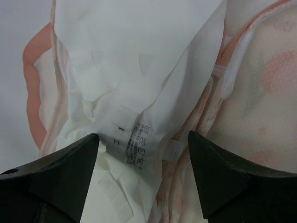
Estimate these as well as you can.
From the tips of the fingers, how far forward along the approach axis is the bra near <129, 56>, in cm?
4.1 cm.
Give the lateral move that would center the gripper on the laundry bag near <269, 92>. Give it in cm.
9.3 cm right.
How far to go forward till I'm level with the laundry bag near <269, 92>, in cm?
1.4 cm.
